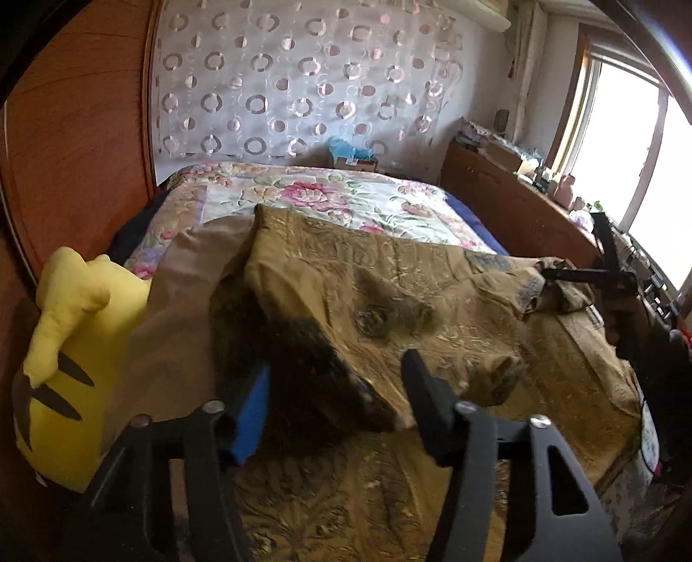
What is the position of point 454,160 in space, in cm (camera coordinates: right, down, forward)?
(92.9, -105.5, 182.9)

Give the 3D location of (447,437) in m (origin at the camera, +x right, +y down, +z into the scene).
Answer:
(0.031, 0.042, 0.064)

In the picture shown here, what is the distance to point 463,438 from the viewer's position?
6.3cm

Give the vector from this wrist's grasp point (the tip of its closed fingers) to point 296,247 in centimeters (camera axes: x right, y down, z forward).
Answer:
(-3.4, -6.9, 7.5)

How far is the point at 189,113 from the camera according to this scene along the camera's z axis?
1.281 meters

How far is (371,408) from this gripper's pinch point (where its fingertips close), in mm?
35

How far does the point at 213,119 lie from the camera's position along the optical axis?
53.78 inches

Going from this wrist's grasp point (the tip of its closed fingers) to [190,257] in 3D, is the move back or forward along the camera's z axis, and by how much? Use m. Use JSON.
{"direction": "forward", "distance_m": 0.069}

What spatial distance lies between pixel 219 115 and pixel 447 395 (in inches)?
76.30

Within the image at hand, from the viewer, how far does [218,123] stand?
1.392 metres

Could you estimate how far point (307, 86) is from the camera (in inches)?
53.43

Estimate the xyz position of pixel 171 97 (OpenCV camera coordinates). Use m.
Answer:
(-1.113, -1.290, 1.149)

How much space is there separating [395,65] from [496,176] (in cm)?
103.7

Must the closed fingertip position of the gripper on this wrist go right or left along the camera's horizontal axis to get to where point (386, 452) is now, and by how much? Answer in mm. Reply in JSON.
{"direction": "right", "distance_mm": 27}

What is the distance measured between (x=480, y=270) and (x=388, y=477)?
0.869ft

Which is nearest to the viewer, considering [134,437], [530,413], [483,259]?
[134,437]

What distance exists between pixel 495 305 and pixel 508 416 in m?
0.116

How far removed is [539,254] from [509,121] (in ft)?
3.769

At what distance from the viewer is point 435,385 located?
0.280ft

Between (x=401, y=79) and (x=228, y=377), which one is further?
(x=401, y=79)

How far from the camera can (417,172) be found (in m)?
1.961

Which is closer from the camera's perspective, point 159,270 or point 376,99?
point 159,270

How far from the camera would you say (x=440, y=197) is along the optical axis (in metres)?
1.257

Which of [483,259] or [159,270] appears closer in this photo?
[159,270]

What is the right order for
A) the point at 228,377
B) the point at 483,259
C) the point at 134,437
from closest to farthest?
the point at 134,437
the point at 228,377
the point at 483,259

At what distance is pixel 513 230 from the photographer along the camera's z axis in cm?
140.3

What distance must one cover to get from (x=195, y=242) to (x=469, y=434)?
0.244 metres
